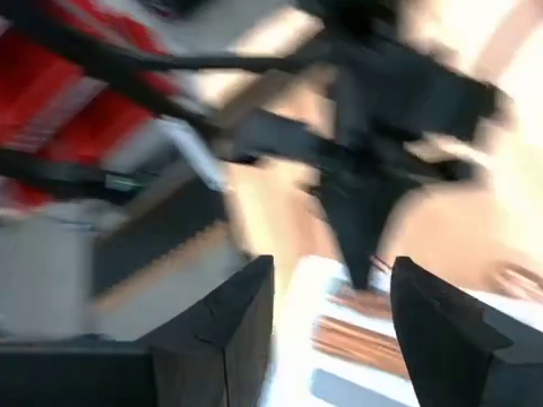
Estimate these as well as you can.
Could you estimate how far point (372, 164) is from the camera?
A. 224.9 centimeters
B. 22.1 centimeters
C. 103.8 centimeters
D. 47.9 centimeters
B
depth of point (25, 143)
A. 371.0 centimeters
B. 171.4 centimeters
B
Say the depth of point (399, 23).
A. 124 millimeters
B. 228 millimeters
B
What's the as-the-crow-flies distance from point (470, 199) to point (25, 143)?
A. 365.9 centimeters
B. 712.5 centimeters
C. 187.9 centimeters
C
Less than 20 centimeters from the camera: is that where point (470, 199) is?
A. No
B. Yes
A
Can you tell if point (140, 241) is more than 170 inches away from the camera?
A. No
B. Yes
A
